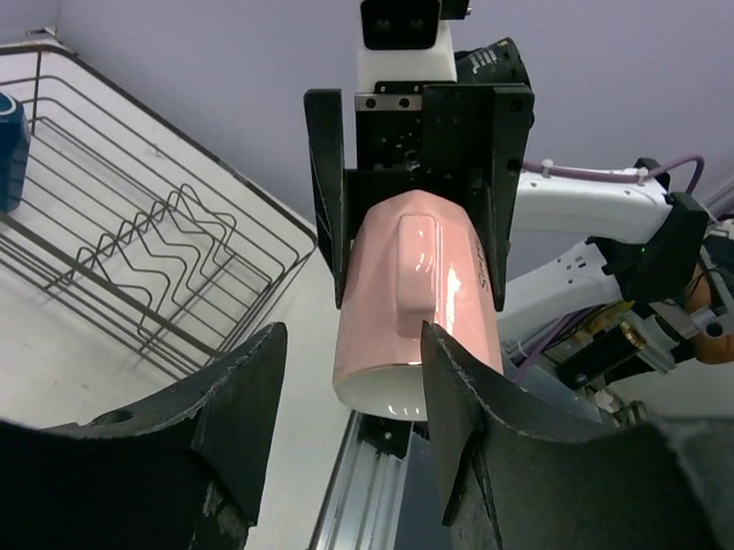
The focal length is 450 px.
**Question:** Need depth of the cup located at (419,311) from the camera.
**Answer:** about 19.0 centimeters

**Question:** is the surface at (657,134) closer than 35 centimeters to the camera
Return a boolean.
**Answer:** false

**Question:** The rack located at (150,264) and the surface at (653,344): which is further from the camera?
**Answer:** the surface at (653,344)

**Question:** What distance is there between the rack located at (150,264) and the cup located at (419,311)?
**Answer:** about 46.8 centimeters

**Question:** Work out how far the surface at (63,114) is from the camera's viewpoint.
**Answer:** about 63.0 centimeters

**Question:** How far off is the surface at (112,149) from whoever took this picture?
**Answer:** about 64.1 centimeters

